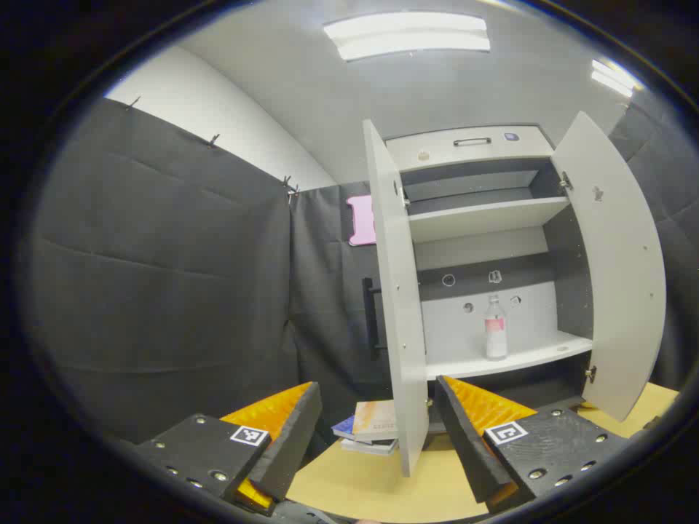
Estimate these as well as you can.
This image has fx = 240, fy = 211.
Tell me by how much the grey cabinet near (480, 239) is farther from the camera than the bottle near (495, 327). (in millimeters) 245
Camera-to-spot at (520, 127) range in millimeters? 468
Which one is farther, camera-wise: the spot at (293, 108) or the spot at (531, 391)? spot at (293, 108)
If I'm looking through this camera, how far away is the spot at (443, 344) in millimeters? 743
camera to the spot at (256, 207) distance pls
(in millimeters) 1133
